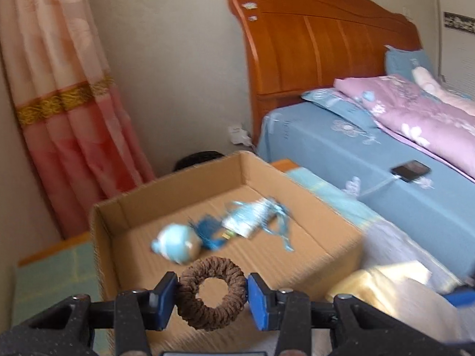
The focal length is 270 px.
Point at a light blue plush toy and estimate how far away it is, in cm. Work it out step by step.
Location: (176, 243)
Edge pixels: (159, 233), (199, 253)
Span in the image = √((199 - 159)² + (253 - 233)²) = 45 px
True span ≈ 5.3 cm
Depth = focal length · true span / span in the image = 270 · 5.3 / 45 = 31.8 cm
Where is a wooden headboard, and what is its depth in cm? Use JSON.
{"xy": [306, 39], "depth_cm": 106.4}
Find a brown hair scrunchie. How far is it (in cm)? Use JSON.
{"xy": [201, 316], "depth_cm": 13.3}
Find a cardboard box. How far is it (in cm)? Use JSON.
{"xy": [126, 223], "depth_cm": 39.4}
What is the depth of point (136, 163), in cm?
95.7
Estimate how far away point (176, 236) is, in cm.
31.0
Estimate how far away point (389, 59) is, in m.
1.196
